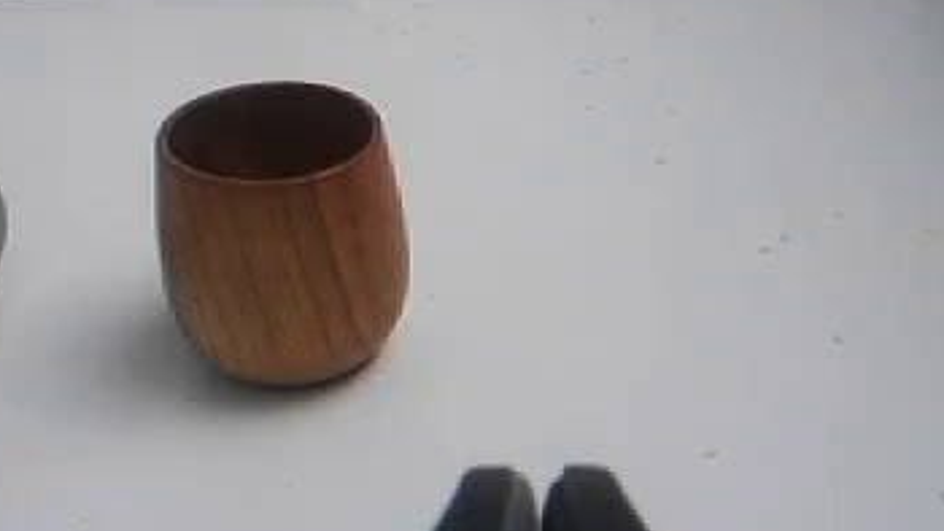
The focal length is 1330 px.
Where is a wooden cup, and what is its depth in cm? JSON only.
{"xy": [279, 195], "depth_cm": 37.2}
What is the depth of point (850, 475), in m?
0.387
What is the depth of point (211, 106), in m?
0.417
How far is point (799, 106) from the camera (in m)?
0.586
